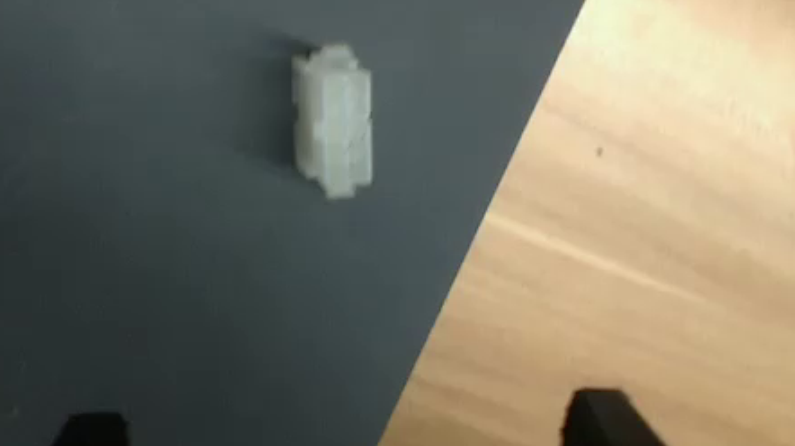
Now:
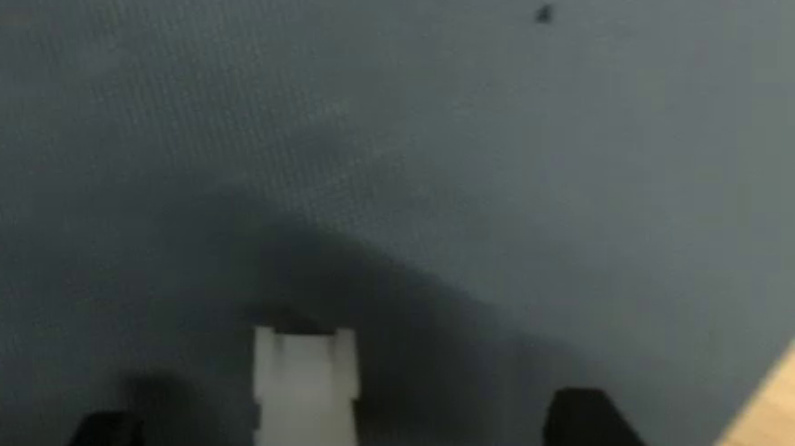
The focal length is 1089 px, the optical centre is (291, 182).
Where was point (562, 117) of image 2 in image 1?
out of view
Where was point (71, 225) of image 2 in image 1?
[190, 10]
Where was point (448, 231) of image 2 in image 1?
out of view
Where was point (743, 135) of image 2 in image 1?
out of view
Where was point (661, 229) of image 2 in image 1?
out of view
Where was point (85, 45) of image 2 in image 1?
out of view
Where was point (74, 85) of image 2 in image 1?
out of view
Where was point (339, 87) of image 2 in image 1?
out of view
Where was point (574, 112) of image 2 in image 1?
out of view
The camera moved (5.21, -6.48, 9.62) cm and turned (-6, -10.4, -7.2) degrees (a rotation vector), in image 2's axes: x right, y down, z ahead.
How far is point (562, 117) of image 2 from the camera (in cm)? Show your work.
Same point in image 1: out of view, so can't triangulate
Estimated depth ≈ 12.5 cm
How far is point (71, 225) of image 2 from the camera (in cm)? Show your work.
Same point in image 1: (190, 10)
Lens distortion: small
With the camera's turn undone = (190, 10) rotated by (6, 10.4, 7.2) degrees = (418, -109)
Parallax in x = 418 − 71 = 347 px
Pixels from centre = 418 − 291 = 127 px
Depth = (focal length × move right − pixels from centre × move ahead) / parallax = (1089 × 5.21 − 127 × 9.62) / 347 = (5673.69 − 1221.74) / 347 = 4451.95 / 347 = 12.8 cm
